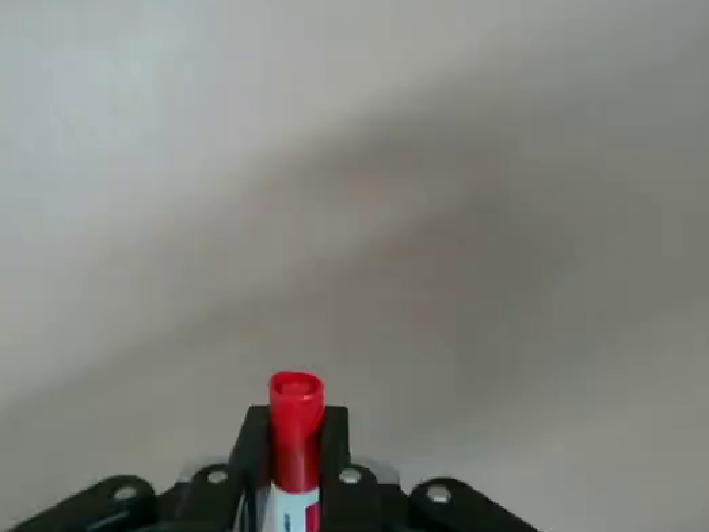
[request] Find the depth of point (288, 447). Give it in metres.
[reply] 0.140 metres
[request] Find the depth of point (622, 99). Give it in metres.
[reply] 0.296 metres
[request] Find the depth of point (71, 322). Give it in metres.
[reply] 0.290 metres
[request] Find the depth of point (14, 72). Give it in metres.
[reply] 0.251 metres
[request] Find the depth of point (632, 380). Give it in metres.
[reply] 0.348 metres
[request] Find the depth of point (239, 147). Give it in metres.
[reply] 0.276 metres
